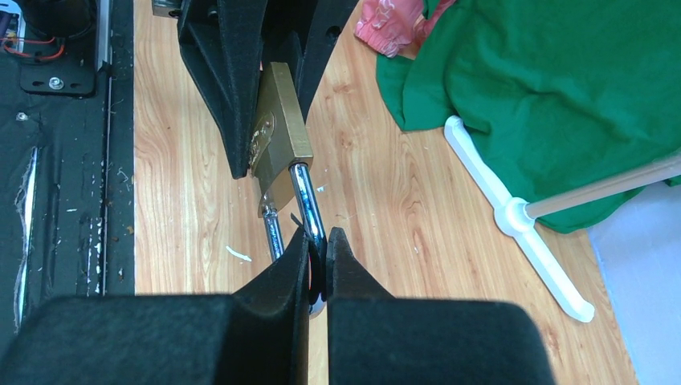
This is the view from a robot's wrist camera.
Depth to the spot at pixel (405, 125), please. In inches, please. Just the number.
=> 21.1
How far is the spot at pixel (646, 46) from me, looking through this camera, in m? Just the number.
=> 0.376
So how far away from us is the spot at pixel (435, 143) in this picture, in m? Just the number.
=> 0.556
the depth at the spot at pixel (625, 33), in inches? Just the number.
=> 14.8
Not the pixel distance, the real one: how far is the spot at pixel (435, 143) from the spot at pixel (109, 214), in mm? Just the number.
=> 460
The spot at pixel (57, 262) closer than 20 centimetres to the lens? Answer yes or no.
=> no
